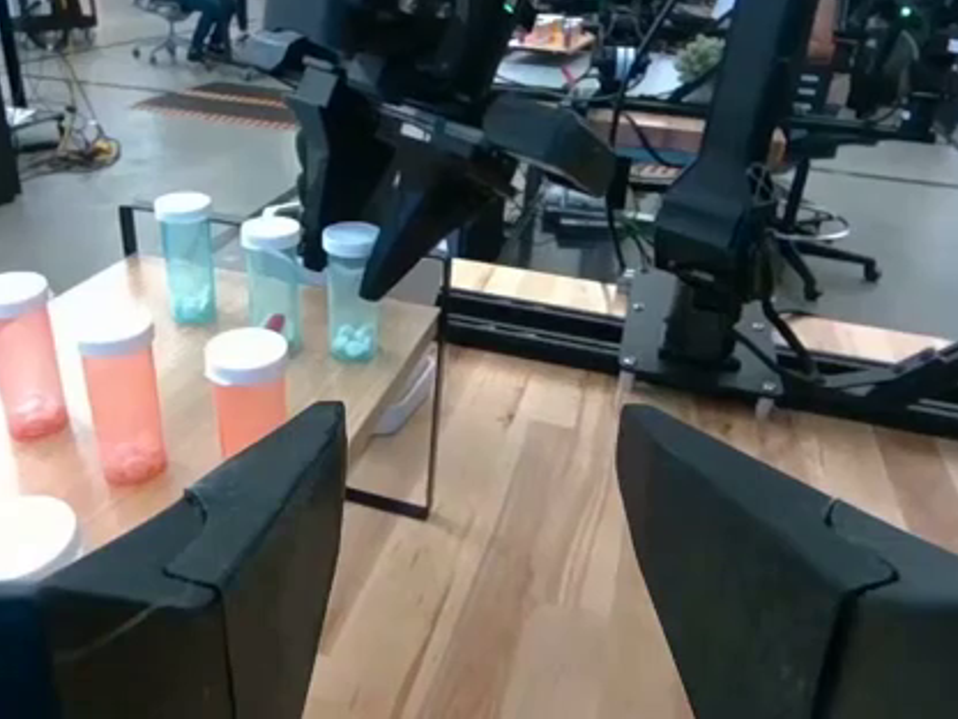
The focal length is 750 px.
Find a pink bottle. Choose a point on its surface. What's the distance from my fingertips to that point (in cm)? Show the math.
Where the fingertips would meet: at (497, 440), depth ≈ 11.0 cm
Pink bottle: at (5, 296), depth ≈ 26.9 cm
Forward = object depth - fingertip depth = 26.9 - 11.0 = 15.9 cm
Right of the fingertips ≈ -16.4 cm
Down from the fingertips ≈ -2.4 cm
Distance = √(forward² + right² + down²) = √(15.9² + (-16.4)² + (-2.4)²) = 23.0 cm
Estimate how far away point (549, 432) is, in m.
0.552
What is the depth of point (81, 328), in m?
0.250
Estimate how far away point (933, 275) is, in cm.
283.4
